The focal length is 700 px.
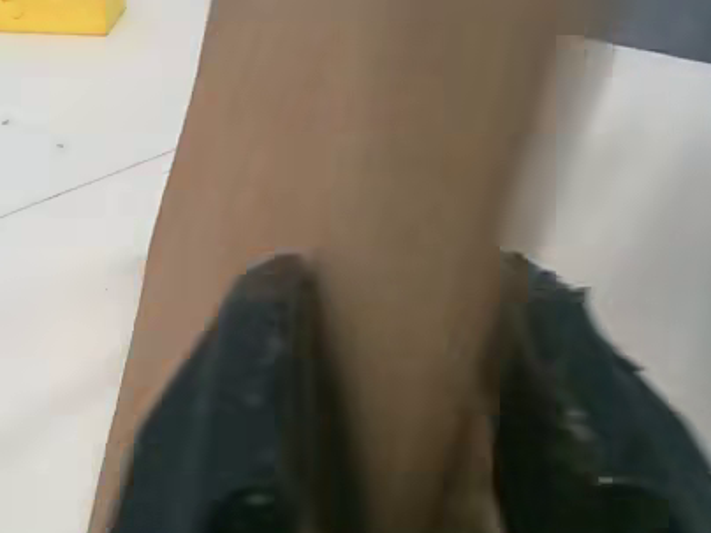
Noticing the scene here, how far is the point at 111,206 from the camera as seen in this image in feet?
0.966

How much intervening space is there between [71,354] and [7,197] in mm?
114

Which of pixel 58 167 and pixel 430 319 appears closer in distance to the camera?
pixel 430 319

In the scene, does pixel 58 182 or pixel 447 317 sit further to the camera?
pixel 58 182

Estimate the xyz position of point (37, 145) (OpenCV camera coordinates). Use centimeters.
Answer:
(-15.9, -6.1, 34.0)

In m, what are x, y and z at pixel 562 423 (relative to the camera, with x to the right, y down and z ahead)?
(0.019, 0.014, 0.065)

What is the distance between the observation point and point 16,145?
33.8 cm

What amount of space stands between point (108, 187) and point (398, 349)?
0.266 m

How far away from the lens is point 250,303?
0.243 ft

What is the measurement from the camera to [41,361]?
21.3cm

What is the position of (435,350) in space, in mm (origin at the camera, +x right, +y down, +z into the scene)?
(8, 8, 69)

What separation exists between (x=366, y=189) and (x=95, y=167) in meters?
0.277

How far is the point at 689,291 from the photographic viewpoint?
279 millimetres

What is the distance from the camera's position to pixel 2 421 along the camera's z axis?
0.629 ft

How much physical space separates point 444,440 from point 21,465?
150 millimetres

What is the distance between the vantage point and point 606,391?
0.067m

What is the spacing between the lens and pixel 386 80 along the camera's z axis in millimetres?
76

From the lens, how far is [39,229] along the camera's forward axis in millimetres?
274

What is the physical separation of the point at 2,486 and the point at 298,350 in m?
0.140
